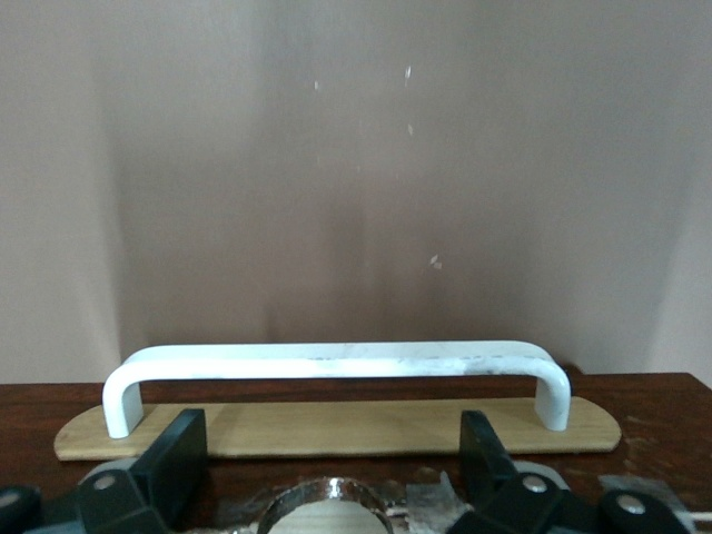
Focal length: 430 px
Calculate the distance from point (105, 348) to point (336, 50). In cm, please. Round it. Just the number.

27

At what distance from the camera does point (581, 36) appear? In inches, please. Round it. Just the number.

10

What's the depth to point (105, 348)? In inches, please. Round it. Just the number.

13

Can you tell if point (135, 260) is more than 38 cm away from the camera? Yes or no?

No.

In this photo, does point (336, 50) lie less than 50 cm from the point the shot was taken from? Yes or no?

Yes.

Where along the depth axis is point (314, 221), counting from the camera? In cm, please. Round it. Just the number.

29

